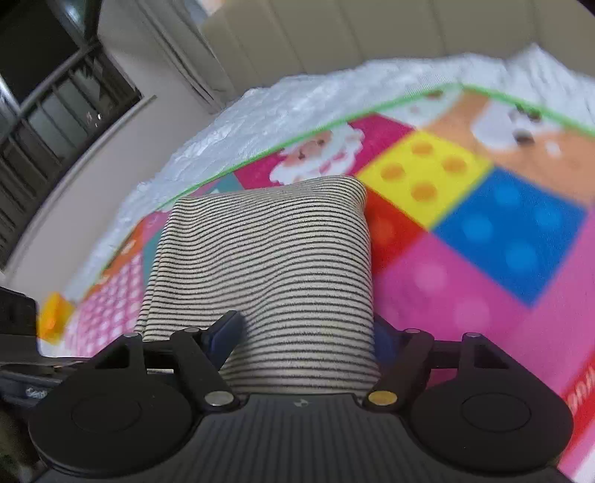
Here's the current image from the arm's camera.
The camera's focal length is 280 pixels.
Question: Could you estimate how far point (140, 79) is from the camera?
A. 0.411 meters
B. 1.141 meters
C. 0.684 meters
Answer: B. 1.141 meters

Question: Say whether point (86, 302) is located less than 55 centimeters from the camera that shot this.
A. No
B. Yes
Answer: B. Yes

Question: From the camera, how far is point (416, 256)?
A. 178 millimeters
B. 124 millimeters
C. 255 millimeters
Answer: A. 178 millimeters

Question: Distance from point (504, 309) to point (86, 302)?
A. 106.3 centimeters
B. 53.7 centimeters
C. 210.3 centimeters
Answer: B. 53.7 centimeters

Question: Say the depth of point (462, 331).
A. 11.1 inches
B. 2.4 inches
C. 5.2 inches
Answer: C. 5.2 inches

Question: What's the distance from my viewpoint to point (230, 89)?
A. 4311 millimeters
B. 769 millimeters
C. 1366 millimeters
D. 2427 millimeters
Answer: C. 1366 millimeters

